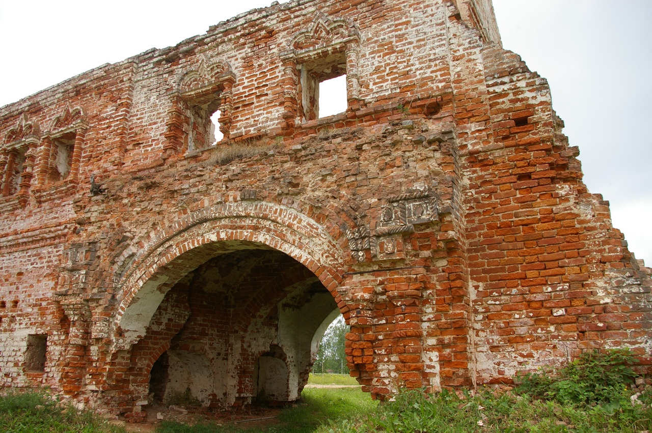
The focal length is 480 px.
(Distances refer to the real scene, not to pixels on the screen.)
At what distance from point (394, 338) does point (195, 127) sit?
5.16m

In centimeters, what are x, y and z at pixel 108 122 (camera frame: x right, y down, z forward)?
(-379, -163, 836)

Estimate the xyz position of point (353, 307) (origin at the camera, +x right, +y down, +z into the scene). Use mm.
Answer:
(289, 948, 4988)

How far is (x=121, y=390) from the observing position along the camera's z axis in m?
6.77

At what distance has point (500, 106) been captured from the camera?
18.1ft

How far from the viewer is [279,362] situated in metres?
9.59

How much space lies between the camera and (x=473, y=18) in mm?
7020

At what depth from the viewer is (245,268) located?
8.80 metres

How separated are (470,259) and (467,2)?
12.7 ft

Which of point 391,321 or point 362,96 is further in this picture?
point 362,96

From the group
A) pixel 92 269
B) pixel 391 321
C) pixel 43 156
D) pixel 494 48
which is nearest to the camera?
pixel 391 321

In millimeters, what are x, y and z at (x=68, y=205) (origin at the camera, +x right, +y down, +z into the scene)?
(-4672, -203, 8703)

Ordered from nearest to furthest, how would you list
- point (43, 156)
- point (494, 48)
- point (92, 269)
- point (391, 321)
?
point (391, 321)
point (494, 48)
point (92, 269)
point (43, 156)

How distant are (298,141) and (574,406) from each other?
433cm

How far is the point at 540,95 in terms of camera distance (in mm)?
5383

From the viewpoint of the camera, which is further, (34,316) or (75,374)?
(34,316)

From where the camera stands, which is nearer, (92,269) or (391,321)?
(391,321)

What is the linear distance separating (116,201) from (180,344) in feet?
8.46

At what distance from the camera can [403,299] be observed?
4848 mm

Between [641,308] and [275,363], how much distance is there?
6879mm

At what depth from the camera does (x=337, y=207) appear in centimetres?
552

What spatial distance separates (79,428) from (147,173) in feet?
11.8

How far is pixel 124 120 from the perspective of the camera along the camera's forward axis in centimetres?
818
